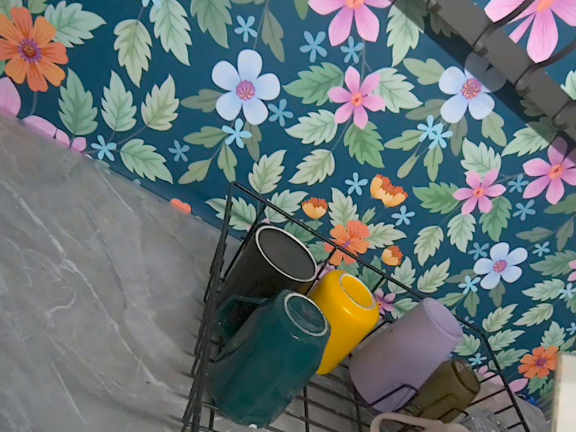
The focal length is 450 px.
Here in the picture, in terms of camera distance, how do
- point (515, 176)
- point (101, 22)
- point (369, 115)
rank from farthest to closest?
point (515, 176), point (369, 115), point (101, 22)

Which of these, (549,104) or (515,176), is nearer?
(549,104)

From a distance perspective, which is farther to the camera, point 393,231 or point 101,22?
point 393,231

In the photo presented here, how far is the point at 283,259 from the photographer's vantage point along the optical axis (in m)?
0.470

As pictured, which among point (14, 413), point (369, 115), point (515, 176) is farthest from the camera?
point (515, 176)

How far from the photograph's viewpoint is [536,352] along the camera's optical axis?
2.798ft

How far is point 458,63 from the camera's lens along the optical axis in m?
0.604

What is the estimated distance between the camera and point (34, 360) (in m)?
0.367

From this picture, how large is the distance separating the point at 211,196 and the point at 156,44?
0.201 metres

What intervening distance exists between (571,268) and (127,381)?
2.413ft

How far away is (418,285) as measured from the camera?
77.2 centimetres

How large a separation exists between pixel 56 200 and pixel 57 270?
10.4 centimetres

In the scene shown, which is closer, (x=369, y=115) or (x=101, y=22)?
(x=101, y=22)

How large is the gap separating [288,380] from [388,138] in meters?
0.387

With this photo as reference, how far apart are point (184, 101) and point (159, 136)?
59 mm

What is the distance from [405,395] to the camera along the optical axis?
513 millimetres

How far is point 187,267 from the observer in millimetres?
567

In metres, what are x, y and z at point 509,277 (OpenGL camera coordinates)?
(0.390, -0.104, -0.769)

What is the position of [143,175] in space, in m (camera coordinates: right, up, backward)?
(-0.211, 0.050, -0.662)

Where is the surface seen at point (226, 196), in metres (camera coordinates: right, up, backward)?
(-0.094, 0.023, -0.684)

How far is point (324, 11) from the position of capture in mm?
574

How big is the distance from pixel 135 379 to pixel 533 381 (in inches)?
33.10

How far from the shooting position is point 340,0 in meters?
0.570
